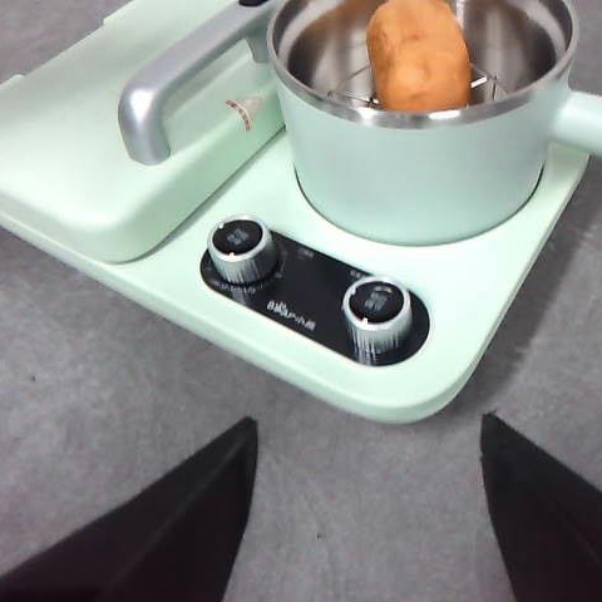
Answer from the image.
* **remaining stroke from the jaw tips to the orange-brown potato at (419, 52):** 20.8 centimeters
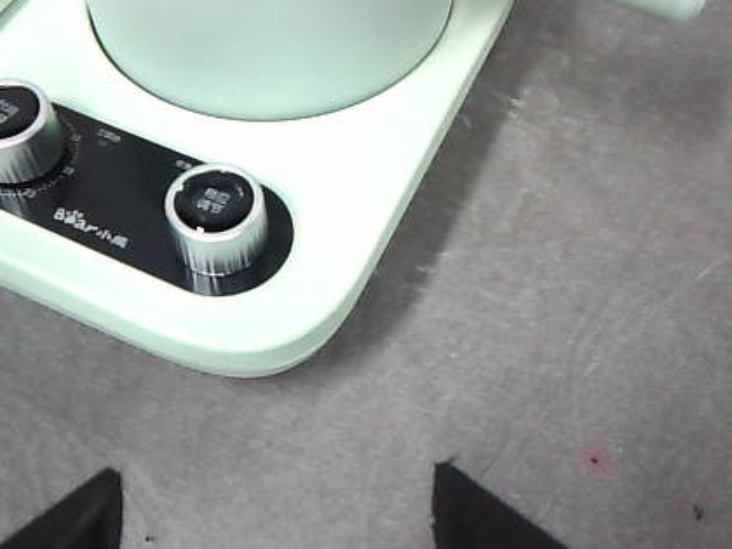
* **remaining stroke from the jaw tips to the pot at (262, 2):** 17.0 centimeters
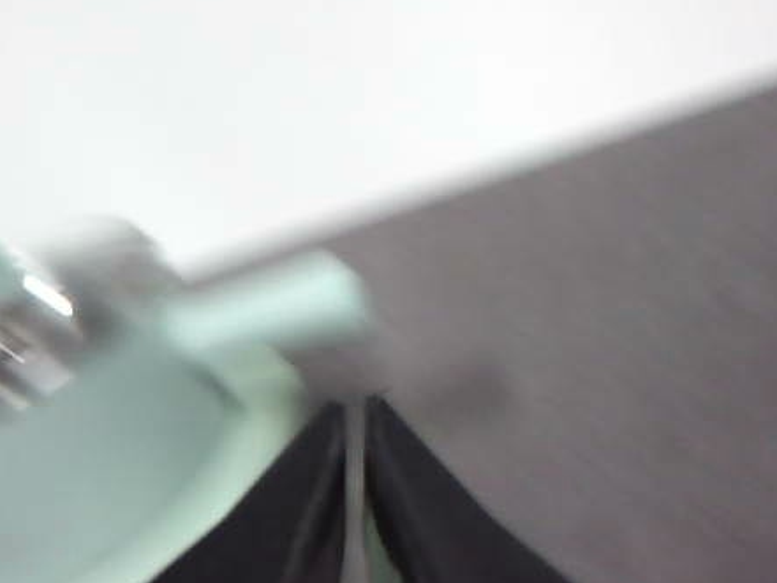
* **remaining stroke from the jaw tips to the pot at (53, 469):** 14.8 centimeters
